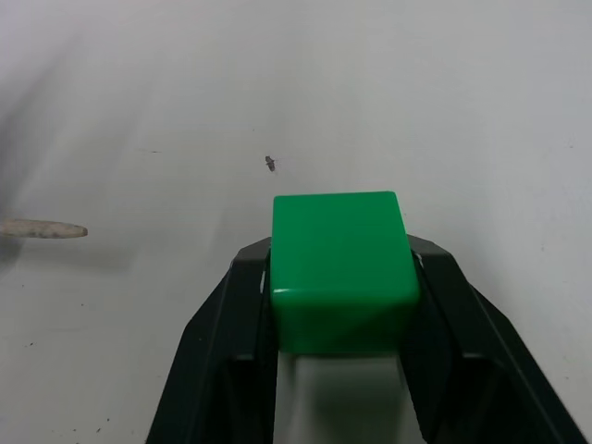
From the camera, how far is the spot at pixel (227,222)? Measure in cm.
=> 11.9
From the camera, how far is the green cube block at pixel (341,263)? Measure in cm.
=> 7.1
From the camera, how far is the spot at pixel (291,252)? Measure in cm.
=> 7.3
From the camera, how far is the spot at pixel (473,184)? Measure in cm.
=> 11.9
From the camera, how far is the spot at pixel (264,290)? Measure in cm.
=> 6.6
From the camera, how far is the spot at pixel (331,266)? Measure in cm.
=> 7.0
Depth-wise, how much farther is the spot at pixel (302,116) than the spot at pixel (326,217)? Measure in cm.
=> 6.9
